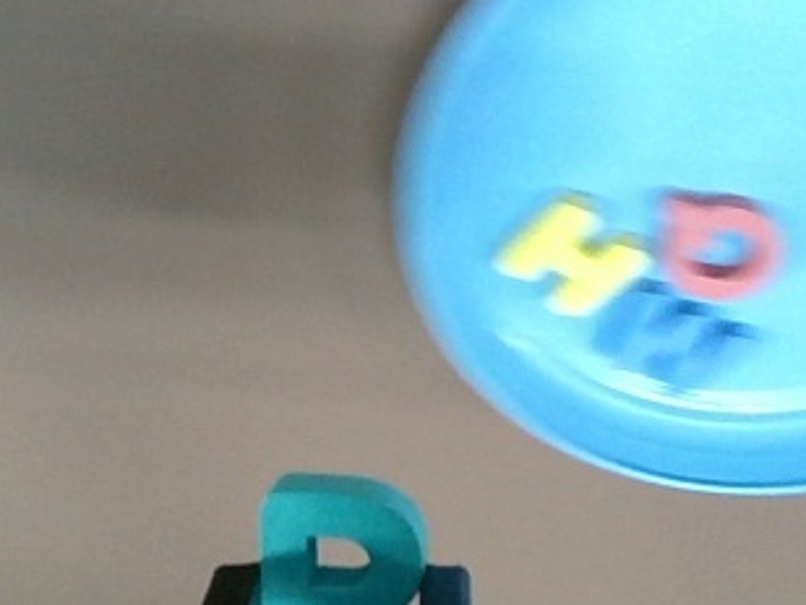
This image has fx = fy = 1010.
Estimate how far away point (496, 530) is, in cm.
37.4
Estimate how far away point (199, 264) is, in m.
0.322
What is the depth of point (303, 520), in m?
0.146
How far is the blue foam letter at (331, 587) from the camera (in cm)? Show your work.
True size ≈ 2.3 cm
Edge pixels: (261, 582), (415, 594)
Size in pixels = √((415 − 261)² + (594 − 582)²) = 154 px
Depth = focal length × true size ÷ size in pixels = 1010 × 2.3 ÷ 154 = 15.1 cm
